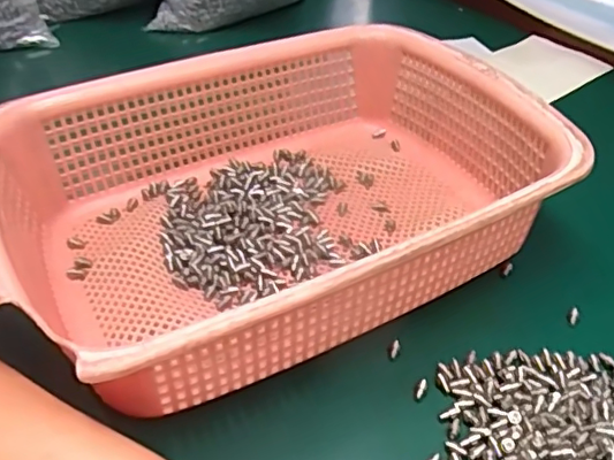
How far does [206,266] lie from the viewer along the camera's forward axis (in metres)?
0.37

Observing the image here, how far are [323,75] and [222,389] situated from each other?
0.807ft

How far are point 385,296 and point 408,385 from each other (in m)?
0.05

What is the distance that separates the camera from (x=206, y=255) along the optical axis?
0.38m

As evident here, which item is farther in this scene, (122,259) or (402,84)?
(402,84)

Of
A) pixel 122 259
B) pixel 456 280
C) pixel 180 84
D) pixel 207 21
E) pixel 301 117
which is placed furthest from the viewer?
pixel 207 21

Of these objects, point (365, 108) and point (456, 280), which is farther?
point (365, 108)

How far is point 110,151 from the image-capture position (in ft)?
1.35

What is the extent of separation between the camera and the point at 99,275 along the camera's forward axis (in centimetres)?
36.6

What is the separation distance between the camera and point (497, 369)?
30.9 cm

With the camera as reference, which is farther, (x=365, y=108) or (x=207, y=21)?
(x=207, y=21)

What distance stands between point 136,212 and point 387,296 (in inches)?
7.32

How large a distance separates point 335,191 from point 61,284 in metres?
0.17

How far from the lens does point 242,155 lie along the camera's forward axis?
44.8 cm

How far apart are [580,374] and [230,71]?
0.915 feet

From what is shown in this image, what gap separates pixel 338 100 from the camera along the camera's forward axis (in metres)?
0.46

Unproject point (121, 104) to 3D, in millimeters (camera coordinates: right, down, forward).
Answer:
(-111, -76, 400)

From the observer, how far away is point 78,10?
653mm

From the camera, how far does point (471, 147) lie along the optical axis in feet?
1.35

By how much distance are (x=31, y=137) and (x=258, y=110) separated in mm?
141

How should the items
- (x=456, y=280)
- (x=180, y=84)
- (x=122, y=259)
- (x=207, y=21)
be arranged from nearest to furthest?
(x=456, y=280)
(x=122, y=259)
(x=180, y=84)
(x=207, y=21)

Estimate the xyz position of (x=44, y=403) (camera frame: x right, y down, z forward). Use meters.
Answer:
(-0.099, 0.066, 0.257)

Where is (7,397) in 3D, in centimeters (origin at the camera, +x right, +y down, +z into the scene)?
(-11.3, 6.3, 25.7)
